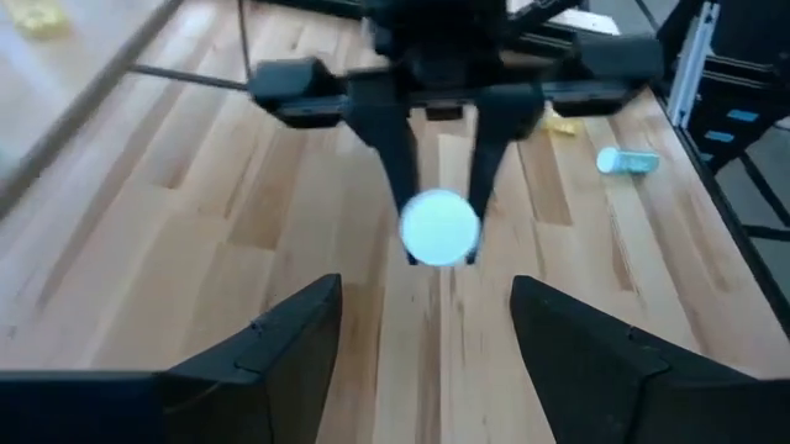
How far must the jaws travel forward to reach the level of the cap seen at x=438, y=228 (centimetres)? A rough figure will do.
5 cm.

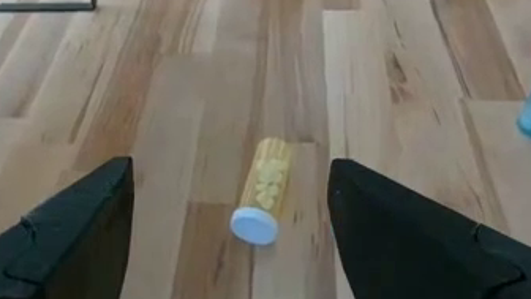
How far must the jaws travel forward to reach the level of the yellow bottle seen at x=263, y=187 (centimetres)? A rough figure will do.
18 cm.

